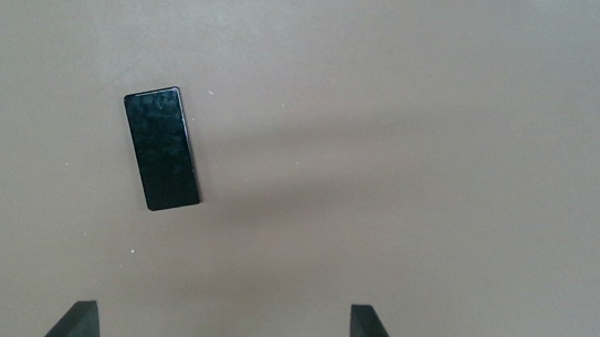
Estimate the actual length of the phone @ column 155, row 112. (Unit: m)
0.16 m
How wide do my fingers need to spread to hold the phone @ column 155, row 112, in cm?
7 cm
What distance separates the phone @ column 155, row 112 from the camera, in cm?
55 cm
